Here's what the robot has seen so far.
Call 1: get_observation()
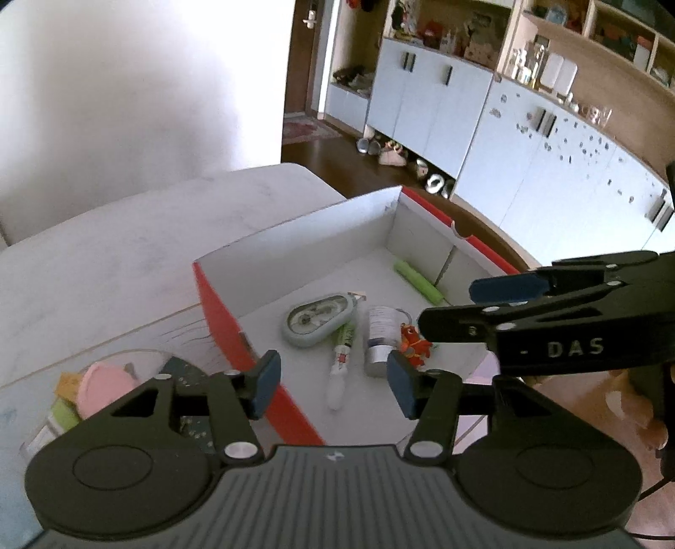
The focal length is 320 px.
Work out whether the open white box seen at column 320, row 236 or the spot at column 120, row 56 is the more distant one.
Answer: The spot at column 120, row 56.
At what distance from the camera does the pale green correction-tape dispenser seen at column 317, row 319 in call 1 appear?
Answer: Roughly 33.4 cm.
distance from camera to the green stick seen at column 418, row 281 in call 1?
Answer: Roughly 40.6 cm.
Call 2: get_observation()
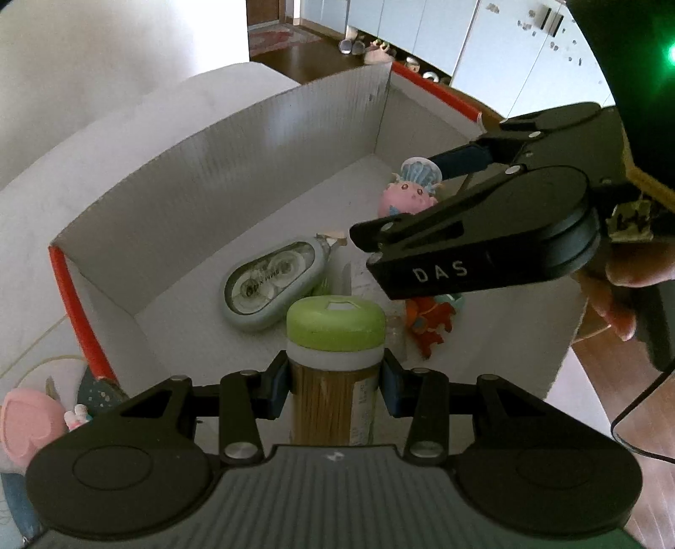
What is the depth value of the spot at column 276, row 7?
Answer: Roughly 193.2 cm.
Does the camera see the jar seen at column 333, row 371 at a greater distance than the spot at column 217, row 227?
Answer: No.
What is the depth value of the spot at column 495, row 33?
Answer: Roughly 108.4 cm.
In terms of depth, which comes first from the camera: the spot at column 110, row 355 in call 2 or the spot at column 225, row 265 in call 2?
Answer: The spot at column 110, row 355 in call 2.
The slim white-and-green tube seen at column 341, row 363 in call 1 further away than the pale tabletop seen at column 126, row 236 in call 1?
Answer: No.
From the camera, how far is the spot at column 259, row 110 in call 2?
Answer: Roughly 17.7 cm.
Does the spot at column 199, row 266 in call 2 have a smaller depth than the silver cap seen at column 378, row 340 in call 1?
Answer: Yes.
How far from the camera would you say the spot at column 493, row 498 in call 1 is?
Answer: Roughly 4.0 cm.
